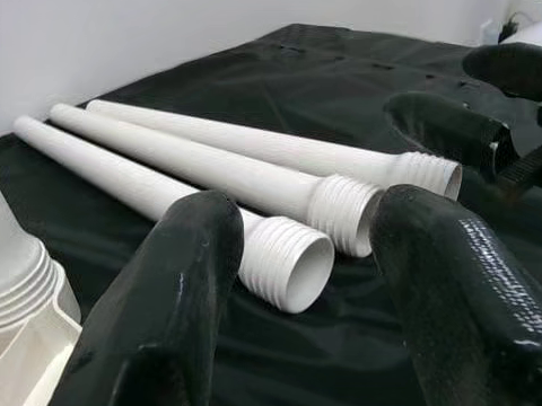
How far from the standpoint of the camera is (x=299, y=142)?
0.372 m

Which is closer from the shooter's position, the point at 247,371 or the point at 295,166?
the point at 247,371

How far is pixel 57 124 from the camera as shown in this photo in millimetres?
538

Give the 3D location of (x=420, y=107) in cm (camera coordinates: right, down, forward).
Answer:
(9.1, -5.8, 27.6)

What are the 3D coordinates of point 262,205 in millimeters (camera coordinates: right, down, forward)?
(-6, 1, 342)

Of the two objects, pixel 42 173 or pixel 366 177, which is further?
pixel 42 173

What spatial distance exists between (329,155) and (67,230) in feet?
0.704

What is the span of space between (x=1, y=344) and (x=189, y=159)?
0.203 meters

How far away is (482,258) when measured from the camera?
6.7 cm

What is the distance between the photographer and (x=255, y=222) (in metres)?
0.280

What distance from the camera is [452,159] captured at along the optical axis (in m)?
0.262

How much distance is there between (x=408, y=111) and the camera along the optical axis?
28.7cm

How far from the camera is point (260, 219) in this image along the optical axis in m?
0.285

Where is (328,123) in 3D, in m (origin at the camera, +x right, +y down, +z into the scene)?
(0.060, -0.084, 0.479)

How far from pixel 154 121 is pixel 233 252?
1.333 feet

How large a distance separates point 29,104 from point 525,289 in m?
0.571

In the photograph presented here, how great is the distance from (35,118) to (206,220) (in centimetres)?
53.3

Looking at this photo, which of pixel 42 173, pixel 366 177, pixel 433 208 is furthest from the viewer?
pixel 42 173

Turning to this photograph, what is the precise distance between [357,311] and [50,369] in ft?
0.562

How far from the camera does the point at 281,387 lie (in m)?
0.236

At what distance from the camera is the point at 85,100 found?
0.573 metres

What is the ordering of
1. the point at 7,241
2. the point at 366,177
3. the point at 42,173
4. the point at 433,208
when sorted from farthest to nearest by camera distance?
the point at 42,173, the point at 366,177, the point at 7,241, the point at 433,208

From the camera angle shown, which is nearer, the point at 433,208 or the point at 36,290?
the point at 433,208
